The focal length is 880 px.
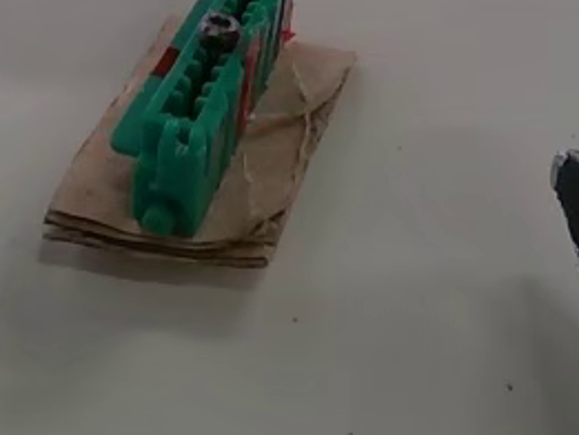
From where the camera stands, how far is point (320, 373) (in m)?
0.103

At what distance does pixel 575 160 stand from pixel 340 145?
3.6 cm

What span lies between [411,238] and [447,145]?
18 millimetres

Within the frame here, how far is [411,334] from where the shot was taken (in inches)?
4.22

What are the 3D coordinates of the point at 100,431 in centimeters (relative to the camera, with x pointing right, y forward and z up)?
(-2.1, 9.7, -2.3)

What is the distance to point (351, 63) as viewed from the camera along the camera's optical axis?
0.136 meters

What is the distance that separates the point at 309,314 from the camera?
108mm

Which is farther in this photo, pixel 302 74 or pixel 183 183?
pixel 302 74

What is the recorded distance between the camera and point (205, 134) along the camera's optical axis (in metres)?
0.097

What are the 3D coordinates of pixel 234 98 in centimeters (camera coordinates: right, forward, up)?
(-0.7, 10.5, 1.4)

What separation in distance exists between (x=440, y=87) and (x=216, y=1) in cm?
4.0

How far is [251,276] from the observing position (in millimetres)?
109

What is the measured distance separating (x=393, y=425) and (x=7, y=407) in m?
0.043

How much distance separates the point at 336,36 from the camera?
0.142 metres

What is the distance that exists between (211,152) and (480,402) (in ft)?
0.134

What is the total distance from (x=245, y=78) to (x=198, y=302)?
0.028 meters

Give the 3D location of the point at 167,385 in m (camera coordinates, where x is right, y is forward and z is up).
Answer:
(-0.014, 0.100, -0.019)

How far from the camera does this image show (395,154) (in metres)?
0.125

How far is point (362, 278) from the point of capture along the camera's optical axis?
0.111 meters
